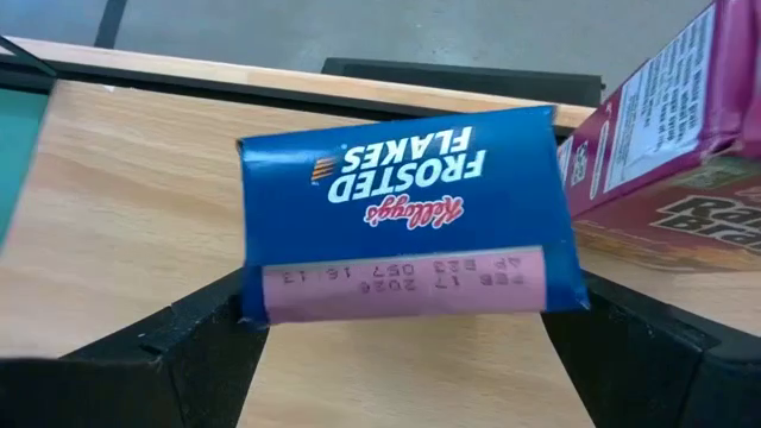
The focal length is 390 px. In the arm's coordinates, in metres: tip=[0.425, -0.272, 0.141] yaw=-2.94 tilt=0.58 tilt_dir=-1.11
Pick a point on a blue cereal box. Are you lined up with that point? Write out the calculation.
Blue cereal box: at (398, 203)
Spot straight below the gripper: (414, 281)
Error right in the image ≈ 0.000 m
Error up in the image ≈ 0.013 m
Image right, in the arm's axes = (cos(yaw), sin(yaw)) = (cos(-2.94), sin(-2.94)) = (-0.980, -0.200)
Image up, in the arm's axes = (-sin(yaw), cos(yaw)) = (0.200, -0.980)
Move = error right × image right + error up × image up = 0.000 × (-0.980, -0.200) + 0.013 × (0.200, -0.980) = (0.003, -0.013) m
Target = tip + move = (0.425, -0.272) + (0.003, -0.013) = (0.428, -0.285) m
Distance to move = √(0.003² + (-0.013)²) = 0.013 m
Lined up (within 0.02 m)? 0.013 < 0.02, so yes
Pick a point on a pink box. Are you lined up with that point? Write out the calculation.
Pink box: at (678, 131)
Spot straight below the gripper: (414, 281)
Error right in the image ≈ 0.063 m
Error up in the image ≈ 0.033 m
Image right, in the arm's axes = (cos(yaw), sin(yaw)) = (cos(-2.94), sin(-2.94)) = (-0.980, -0.200)
Image up, in the arm's axes = (-sin(yaw), cos(yaw)) = (0.200, -0.980)
Move = error right × image right + error up × image up = 0.063 × (-0.980, -0.200) + 0.033 × (0.200, -0.980) = (-0.055, -0.045) m
Target = tip + move = (0.425, -0.272) + (-0.055, -0.045) = (0.370, -0.317) m
Distance to move = √((-0.055)² + (-0.045)²) = 0.071 m
Lined up (within 0.02 m)? 0.071 ≥ 0.02, so no
